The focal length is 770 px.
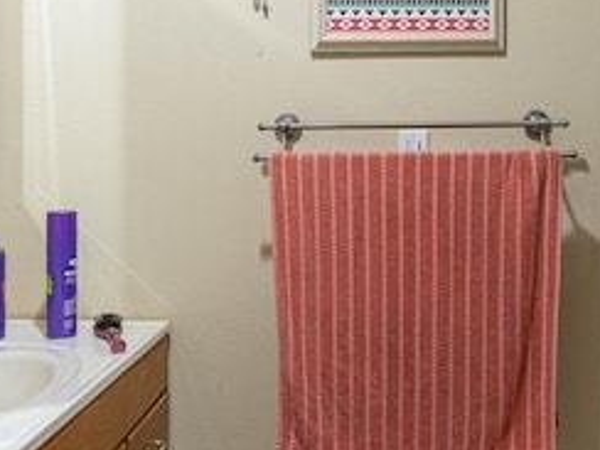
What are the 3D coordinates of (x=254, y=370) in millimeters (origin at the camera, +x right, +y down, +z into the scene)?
(-105, 354, 1990)

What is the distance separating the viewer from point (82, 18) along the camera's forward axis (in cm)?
194

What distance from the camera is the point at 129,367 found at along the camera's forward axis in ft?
5.53

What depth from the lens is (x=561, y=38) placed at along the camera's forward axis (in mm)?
1831

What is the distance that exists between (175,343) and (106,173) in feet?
1.49

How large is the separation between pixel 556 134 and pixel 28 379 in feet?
4.32

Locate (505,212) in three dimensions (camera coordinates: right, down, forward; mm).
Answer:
(480, -31, 1762)

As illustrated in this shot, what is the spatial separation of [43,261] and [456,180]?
1.05 m

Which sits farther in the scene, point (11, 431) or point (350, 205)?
point (350, 205)

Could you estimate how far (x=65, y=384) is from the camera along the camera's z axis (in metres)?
1.47

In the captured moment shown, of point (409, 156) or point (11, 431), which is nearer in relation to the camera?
point (11, 431)

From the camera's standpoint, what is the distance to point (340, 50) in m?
1.87

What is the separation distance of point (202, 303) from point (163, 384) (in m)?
0.21

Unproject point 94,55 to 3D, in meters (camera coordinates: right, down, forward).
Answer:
(-0.50, -0.43, 1.94)

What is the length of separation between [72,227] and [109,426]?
50 cm

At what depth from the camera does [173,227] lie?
1.97m

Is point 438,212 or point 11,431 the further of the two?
point 438,212

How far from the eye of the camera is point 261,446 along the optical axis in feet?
6.57

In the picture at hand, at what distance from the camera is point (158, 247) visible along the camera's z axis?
198 cm

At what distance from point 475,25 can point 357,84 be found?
32 centimetres

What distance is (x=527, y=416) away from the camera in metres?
1.82
